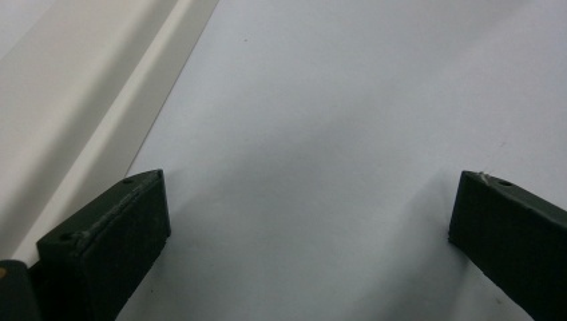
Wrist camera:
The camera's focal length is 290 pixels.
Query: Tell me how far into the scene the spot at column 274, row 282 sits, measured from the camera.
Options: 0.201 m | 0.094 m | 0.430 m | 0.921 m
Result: 0.094 m
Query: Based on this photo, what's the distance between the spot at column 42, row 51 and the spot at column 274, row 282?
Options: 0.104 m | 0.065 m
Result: 0.104 m
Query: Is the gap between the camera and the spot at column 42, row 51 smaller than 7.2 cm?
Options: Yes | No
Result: No
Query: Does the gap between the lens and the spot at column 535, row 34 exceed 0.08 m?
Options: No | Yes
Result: Yes
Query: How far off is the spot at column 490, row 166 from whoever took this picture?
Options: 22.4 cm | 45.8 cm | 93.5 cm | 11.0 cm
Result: 11.0 cm
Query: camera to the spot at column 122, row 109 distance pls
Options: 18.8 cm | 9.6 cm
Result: 9.6 cm
